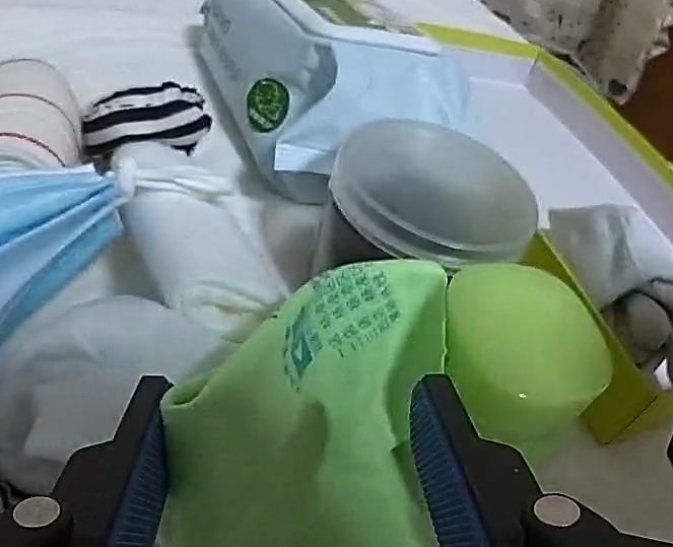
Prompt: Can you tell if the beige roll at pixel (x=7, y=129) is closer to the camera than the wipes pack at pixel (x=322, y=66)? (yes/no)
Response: yes

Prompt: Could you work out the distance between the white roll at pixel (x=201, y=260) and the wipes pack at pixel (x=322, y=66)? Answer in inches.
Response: 4.2in

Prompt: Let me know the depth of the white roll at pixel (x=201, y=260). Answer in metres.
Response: 0.163m

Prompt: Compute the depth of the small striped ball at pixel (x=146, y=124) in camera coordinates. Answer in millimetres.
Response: 219mm

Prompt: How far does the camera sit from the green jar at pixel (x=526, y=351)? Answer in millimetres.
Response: 153mm

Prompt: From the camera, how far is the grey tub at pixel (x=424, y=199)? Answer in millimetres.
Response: 190mm

